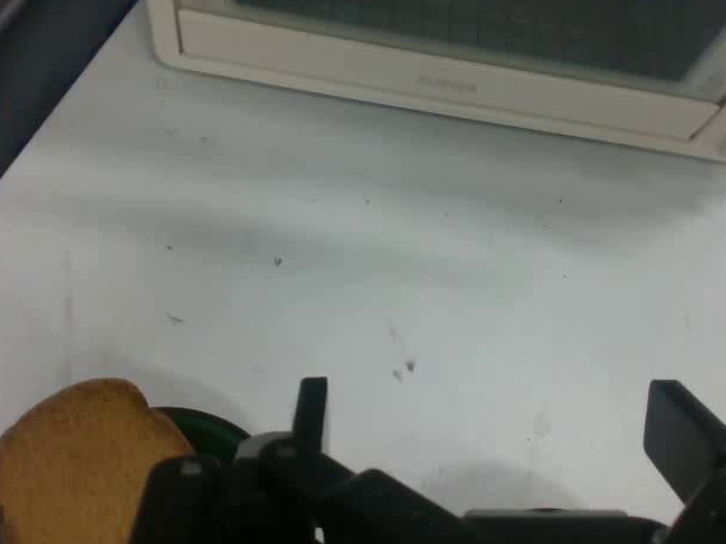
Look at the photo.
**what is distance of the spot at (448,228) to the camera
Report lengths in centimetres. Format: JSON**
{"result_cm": 55.4}

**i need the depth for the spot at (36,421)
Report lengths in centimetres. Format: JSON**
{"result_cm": 36.7}

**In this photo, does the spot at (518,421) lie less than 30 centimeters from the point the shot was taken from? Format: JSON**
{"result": false}

